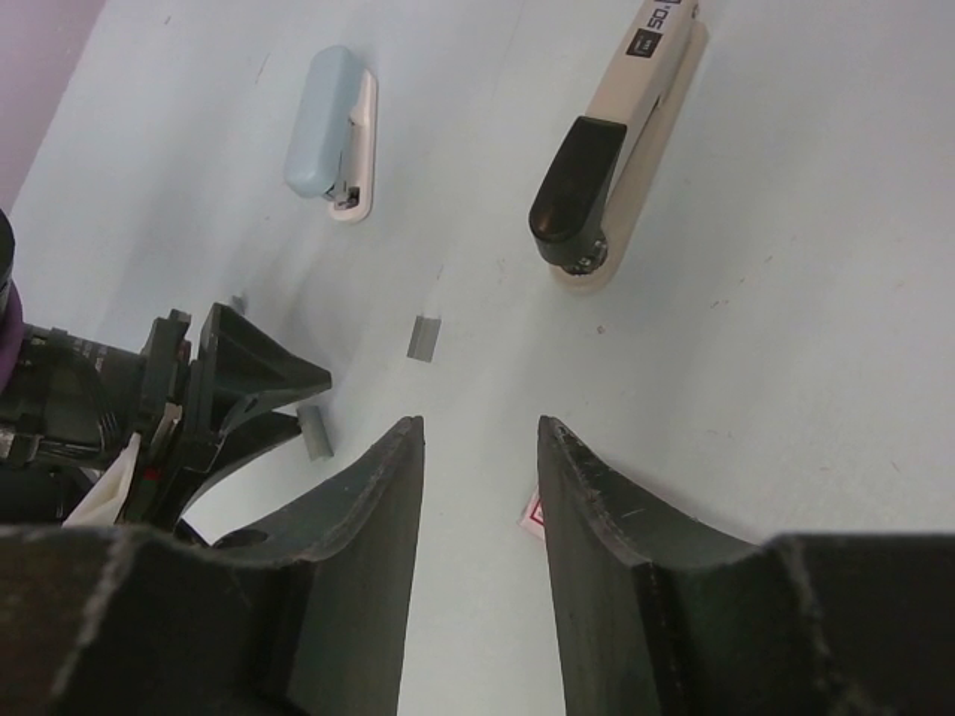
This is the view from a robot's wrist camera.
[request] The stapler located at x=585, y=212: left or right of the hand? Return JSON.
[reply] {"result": "right"}
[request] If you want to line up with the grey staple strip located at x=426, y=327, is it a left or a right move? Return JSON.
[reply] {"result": "left"}
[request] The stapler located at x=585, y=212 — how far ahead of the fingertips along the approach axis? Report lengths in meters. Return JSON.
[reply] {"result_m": 0.129}
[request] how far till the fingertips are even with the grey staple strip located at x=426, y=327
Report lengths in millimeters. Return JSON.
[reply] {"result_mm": 152}
